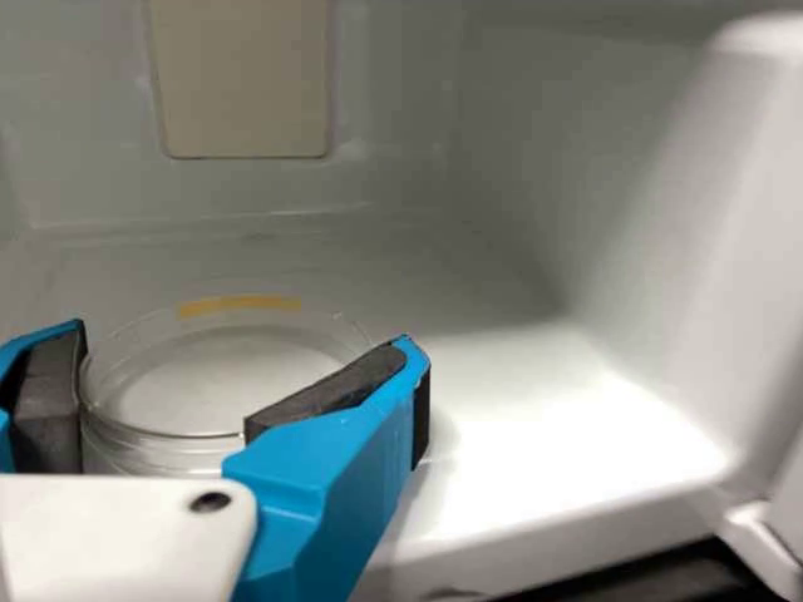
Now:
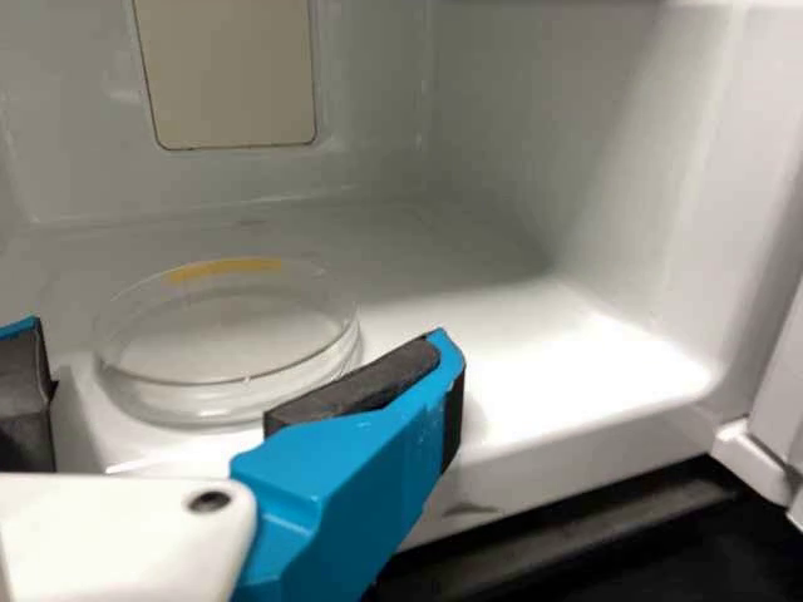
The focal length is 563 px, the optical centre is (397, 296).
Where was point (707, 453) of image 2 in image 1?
[714, 535]
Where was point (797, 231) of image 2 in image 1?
out of view
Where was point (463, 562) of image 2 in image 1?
out of view
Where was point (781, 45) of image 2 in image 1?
out of view
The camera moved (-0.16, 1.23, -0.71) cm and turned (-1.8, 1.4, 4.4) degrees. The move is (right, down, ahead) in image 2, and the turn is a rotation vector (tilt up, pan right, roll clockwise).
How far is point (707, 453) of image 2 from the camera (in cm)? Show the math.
In image 1: (714, 535)
Lens distortion: small
Without the rotation = (714, 535) rotated by (1.8, -1.4, -4.4) degrees = (709, 488)
Parallax in y = 488 − 453 = 35 px
Pixels from centre = 488 − 296 = 192 px
Depth = (focal length × move down − pixels from centre × move ahead) / parallax = (563 × 1.23 − 192 × (-0.71)) / 35 = (692.49 − (-136.32)) / 35 = 828.81 / 35 = 23.7 cm
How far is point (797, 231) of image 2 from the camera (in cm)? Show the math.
In image 1: out of view, so can't triangulate
Depth ≈ 18.6 cm
